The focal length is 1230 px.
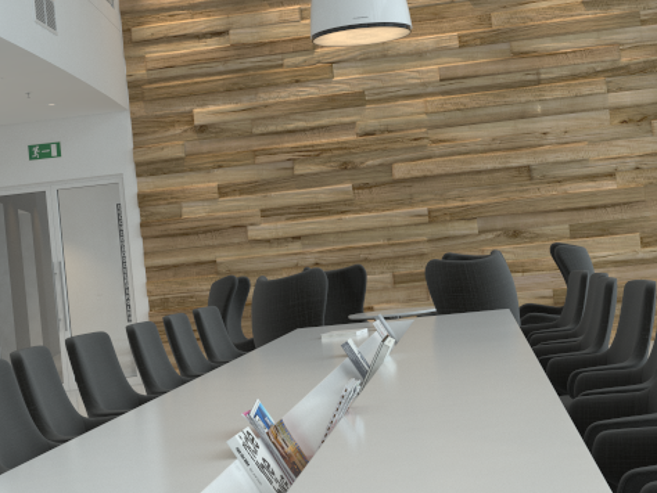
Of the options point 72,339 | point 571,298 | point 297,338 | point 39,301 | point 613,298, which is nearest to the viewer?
point 72,339

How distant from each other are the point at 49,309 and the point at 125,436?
10.7 meters

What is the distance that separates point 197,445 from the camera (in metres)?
3.43

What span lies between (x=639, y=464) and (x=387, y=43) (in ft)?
33.5

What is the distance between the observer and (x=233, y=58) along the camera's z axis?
13.6 meters

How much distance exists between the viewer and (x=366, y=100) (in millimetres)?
13460

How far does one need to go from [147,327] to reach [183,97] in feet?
24.0

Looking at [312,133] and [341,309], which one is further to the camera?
[312,133]

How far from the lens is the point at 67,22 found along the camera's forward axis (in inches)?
439

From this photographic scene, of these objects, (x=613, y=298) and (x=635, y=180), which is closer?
(x=613, y=298)

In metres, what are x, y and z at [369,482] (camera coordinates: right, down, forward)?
(0.09, 0.50, 2.61)

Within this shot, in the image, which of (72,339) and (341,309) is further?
(341,309)

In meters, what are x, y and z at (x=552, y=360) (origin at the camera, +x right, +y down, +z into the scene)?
(1.09, 0.56, 6.00)

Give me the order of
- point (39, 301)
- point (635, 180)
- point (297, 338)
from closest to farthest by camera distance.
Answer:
point (297, 338), point (635, 180), point (39, 301)

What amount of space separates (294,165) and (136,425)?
966cm

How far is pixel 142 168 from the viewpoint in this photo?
1385 cm

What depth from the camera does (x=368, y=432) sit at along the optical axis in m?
3.33

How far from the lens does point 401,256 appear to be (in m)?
13.4

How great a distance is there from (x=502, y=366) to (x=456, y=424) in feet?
4.72

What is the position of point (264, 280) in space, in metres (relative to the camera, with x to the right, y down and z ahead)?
(-0.49, 0.26, 9.43)

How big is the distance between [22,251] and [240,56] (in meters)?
3.39

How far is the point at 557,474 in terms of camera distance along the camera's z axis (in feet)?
8.16

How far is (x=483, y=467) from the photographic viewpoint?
8.69 feet
